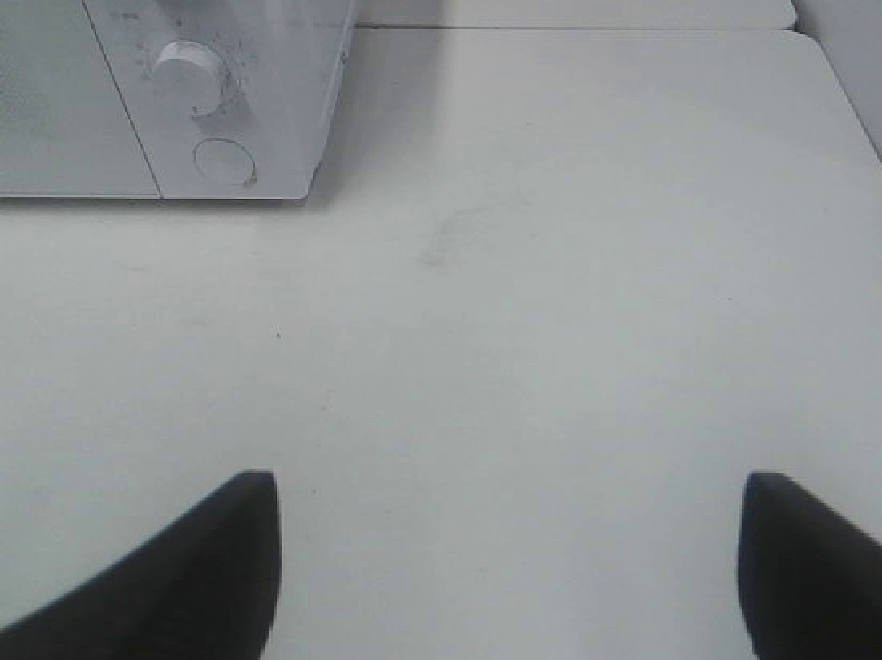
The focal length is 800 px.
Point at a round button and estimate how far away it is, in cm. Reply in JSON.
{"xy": [194, 80], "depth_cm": 43.1}
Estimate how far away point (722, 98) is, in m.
0.63
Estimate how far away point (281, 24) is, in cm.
44.6
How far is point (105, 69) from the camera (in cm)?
44.5
